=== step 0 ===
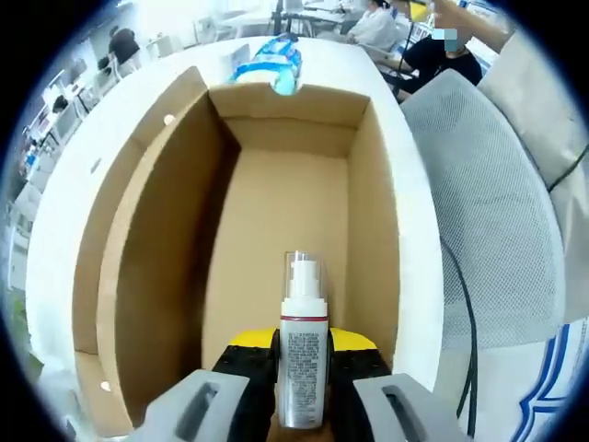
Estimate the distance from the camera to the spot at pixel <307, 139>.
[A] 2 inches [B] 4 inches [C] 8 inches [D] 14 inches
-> C
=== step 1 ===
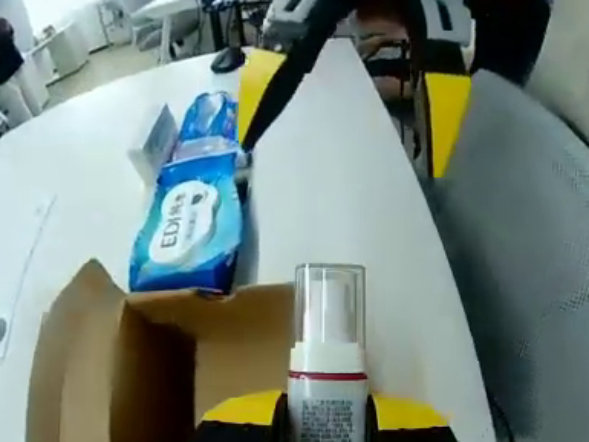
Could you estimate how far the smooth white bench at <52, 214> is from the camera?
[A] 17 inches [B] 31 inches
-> A
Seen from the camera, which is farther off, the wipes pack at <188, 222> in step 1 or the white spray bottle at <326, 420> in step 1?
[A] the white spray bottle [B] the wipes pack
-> B
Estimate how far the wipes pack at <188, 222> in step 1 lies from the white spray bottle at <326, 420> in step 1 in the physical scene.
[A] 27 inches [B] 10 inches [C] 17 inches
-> B
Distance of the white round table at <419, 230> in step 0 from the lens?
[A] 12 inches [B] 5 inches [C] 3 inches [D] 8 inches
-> D
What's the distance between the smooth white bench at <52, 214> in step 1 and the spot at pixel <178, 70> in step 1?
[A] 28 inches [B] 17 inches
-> B
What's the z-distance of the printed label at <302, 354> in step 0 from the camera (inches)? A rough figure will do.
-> 4 inches.
